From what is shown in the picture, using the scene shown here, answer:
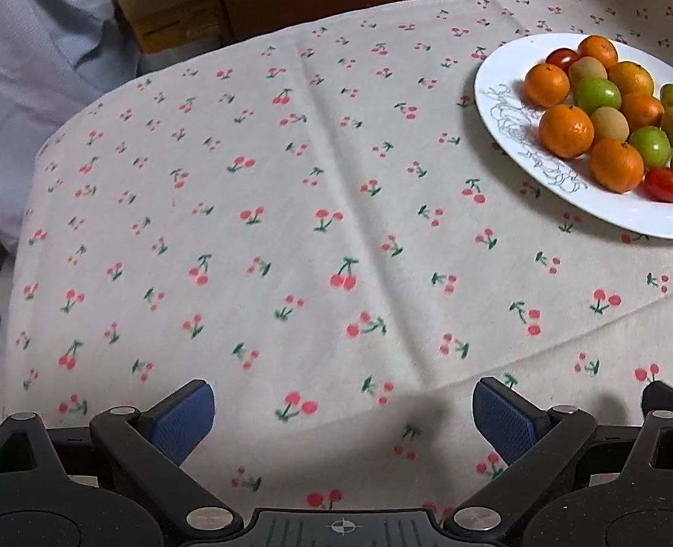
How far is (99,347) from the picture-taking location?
0.21 metres

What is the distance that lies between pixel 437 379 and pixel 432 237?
0.07 metres

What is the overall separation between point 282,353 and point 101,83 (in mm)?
509

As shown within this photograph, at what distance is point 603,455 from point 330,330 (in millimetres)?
137

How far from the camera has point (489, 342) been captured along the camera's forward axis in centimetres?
19.0

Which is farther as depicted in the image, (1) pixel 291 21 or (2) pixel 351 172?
(1) pixel 291 21

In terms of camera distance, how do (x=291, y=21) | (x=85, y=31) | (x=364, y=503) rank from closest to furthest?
(x=364, y=503) → (x=291, y=21) → (x=85, y=31)

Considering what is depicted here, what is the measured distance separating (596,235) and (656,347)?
6.7cm

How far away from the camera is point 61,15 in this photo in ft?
1.35

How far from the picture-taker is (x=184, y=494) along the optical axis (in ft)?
0.22

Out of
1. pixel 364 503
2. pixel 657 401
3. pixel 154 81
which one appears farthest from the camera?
pixel 154 81

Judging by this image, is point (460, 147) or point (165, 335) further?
point (460, 147)

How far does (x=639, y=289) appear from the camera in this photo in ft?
0.62

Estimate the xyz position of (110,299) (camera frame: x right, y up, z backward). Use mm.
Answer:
(-125, -14, -229)

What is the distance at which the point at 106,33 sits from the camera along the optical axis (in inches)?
18.97

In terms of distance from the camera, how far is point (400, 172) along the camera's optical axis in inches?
9.85

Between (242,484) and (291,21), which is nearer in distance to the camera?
(242,484)

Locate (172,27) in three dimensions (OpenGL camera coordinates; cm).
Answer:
(-21.4, 31.7, -50.2)

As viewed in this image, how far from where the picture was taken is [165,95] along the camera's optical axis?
12.82 inches

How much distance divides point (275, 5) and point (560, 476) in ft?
1.45

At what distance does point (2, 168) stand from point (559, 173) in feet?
2.02

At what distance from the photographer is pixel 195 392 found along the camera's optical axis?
125mm

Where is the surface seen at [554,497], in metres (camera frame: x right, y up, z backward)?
(0.039, -0.040, -0.068)
